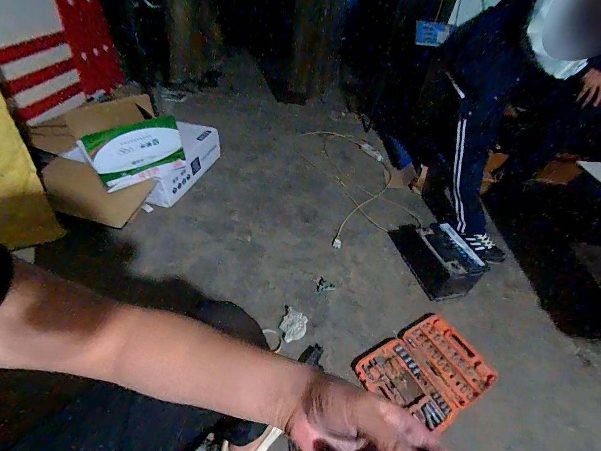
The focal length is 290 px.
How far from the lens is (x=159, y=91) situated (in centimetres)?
238.7

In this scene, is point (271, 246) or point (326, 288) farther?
point (271, 246)

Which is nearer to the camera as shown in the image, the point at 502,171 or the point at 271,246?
the point at 271,246

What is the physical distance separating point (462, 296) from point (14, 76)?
2301 mm

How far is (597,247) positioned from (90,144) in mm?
1888

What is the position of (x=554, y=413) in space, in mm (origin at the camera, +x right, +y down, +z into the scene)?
(746, 552, 842)

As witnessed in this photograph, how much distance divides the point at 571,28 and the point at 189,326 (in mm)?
1401

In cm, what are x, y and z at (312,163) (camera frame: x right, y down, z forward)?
(7.9, -39.5, 182.9)

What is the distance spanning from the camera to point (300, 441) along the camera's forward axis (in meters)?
0.232

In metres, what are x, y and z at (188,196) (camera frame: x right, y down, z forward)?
(-0.568, -0.150, 1.455)

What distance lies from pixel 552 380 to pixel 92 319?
1.254 m

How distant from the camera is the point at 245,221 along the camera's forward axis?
1373 millimetres

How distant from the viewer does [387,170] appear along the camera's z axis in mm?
1633

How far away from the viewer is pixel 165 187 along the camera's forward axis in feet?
4.273

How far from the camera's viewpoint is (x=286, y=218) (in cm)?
140.3

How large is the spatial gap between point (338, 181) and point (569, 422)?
1.288 meters

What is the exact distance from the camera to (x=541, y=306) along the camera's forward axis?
1.095 meters

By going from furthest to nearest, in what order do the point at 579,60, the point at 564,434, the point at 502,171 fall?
the point at 502,171
the point at 579,60
the point at 564,434

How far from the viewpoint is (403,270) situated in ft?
3.854

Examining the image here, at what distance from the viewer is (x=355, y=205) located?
1.503 meters

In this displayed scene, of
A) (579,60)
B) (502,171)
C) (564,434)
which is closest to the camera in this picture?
(564,434)

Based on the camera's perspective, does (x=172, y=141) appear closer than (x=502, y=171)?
Yes

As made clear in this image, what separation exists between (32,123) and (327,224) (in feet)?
4.986
